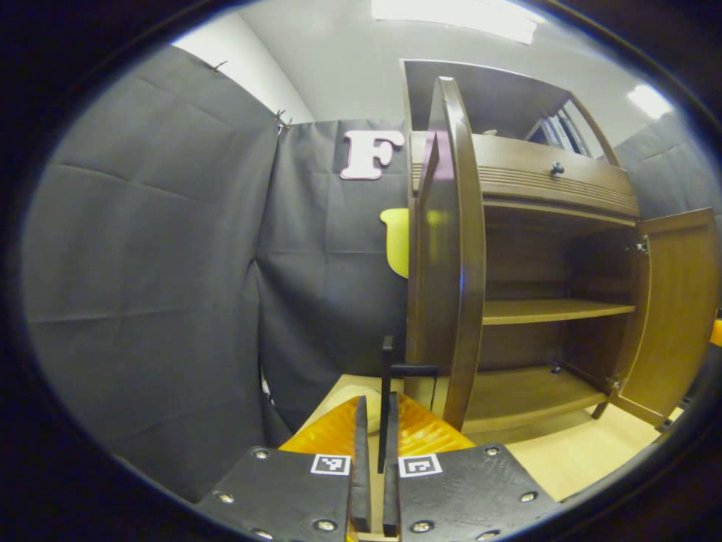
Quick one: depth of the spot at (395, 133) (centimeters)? around 108 centimeters
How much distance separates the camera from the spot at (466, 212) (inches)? around 5 inches
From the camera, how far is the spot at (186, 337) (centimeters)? around 61 centimeters
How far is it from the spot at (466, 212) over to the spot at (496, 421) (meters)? around 0.56 meters
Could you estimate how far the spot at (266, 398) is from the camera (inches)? around 35 inches
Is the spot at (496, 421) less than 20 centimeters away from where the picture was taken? no
